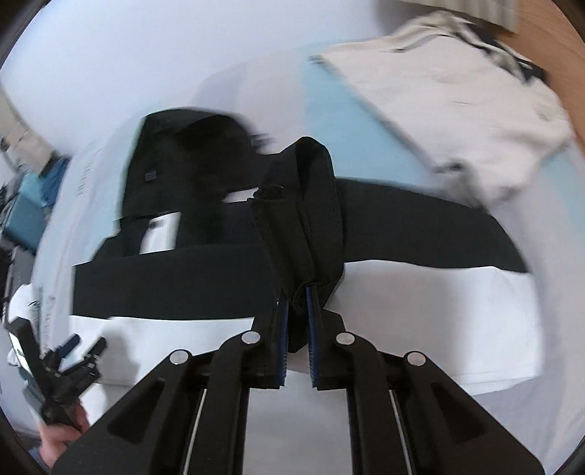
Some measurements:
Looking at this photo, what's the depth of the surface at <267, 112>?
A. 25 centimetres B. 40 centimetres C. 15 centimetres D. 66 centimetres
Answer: B. 40 centimetres
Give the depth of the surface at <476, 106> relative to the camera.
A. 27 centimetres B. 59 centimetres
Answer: A. 27 centimetres
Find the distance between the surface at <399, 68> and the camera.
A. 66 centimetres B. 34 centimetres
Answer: B. 34 centimetres
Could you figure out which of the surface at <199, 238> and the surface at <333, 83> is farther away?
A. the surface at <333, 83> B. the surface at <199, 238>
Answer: A. the surface at <333, 83>
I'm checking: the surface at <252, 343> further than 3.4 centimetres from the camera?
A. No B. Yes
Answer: B. Yes
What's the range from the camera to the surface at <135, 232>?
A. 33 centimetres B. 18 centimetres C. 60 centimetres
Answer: A. 33 centimetres
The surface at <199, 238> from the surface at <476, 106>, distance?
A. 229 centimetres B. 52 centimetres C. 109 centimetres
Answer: B. 52 centimetres
